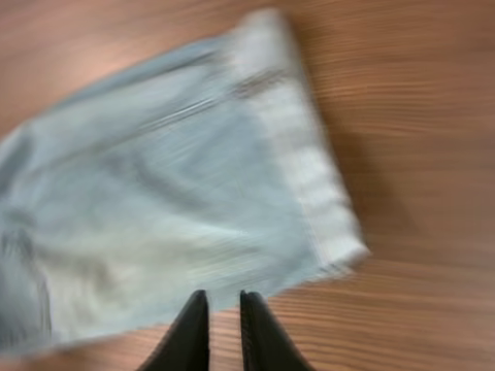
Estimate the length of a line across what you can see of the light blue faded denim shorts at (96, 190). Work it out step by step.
Real size ≈ 22.8 cm
Edges: (65, 101), (144, 325)
Size in the image = sqrt((144 - 65)^2 + (325 - 101)^2) = 238 px
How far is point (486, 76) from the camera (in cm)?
20.1
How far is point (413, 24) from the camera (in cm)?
20.7
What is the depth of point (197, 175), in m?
0.278
